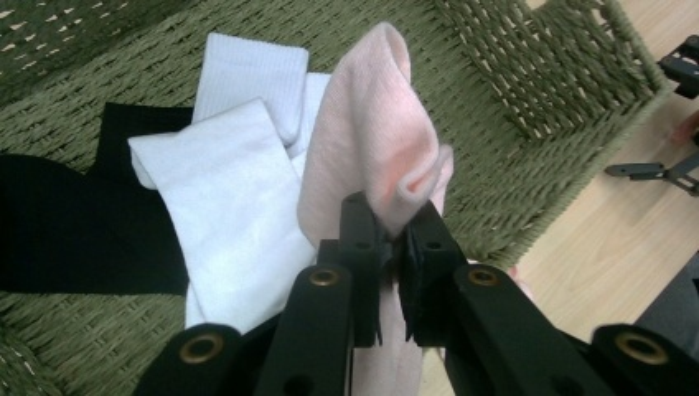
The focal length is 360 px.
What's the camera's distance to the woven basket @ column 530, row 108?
Depth: 28.8 centimeters.
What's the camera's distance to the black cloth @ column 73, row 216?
Depth: 20.8 centimeters.
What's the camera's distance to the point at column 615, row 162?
Depth: 34.8 centimeters.
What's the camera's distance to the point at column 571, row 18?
Depth: 22.3 centimeters.
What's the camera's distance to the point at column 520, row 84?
Depth: 28.4 centimeters.
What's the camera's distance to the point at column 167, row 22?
Depth: 24.6 centimeters.
